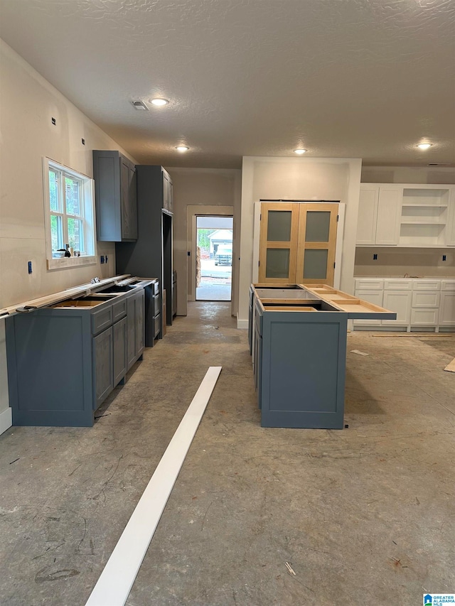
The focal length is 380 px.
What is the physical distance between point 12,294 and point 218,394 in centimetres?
200

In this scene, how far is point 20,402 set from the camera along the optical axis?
300cm

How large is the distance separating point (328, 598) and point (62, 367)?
2.31m

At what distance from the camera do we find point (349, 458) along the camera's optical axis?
8.67 feet

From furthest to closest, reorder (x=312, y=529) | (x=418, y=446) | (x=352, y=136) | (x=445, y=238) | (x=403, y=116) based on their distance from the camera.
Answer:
(x=445, y=238) → (x=352, y=136) → (x=403, y=116) → (x=418, y=446) → (x=312, y=529)

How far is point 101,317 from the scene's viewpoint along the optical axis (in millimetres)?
3170

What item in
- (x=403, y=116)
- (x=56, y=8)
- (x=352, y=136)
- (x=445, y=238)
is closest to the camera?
(x=56, y=8)

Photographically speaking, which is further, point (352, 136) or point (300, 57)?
point (352, 136)

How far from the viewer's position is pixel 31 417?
3.02m

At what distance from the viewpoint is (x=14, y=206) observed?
9.52ft

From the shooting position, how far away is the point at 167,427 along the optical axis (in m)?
3.06

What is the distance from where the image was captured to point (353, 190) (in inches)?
249

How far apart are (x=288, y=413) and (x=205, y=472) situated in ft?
3.04

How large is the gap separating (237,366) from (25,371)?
236 cm

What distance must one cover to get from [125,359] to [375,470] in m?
2.51

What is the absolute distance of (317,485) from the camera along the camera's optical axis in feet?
7.63

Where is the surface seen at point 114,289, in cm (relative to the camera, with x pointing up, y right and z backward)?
(16, -137, -467)

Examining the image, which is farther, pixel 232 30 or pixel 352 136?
pixel 352 136

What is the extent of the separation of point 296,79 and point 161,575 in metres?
3.58

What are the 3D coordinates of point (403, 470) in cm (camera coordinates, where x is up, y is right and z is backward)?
(-109, 115, -250)

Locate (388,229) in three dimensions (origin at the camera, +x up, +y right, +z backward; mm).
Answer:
(1287, 2803, -6680)

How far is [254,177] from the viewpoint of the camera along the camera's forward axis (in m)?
6.36

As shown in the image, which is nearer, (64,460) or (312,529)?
(312,529)
